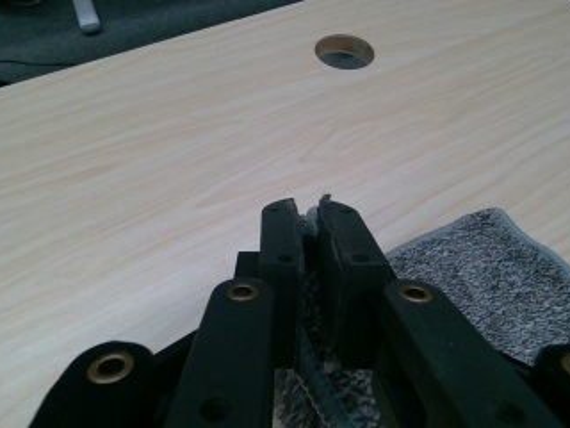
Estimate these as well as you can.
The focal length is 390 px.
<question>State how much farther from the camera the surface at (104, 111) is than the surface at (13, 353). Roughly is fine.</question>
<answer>0.10 m</answer>
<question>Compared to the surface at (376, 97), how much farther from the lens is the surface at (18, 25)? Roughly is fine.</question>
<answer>1.13 m</answer>
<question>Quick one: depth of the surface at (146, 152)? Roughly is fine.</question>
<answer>0.25 m</answer>
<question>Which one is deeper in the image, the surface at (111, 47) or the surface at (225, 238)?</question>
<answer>the surface at (111, 47)</answer>
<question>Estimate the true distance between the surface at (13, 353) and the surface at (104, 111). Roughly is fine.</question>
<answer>0.17 m</answer>
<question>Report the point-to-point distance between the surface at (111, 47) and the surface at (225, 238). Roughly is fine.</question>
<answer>1.43 m</answer>
